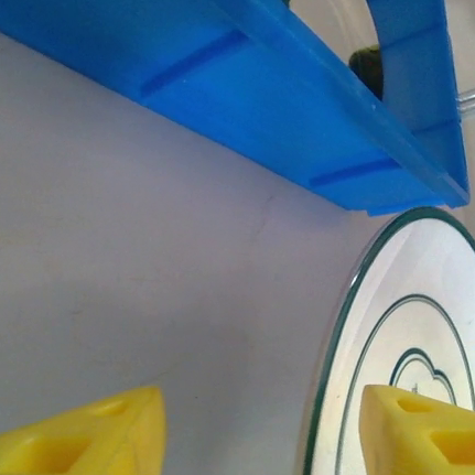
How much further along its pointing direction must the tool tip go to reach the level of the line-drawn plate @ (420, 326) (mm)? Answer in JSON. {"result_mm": 58}
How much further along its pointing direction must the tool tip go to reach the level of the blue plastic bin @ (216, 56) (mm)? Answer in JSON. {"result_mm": 117}
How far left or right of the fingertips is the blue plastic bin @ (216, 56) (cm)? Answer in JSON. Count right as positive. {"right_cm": -1.8}
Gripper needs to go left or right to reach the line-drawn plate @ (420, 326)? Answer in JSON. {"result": "right"}
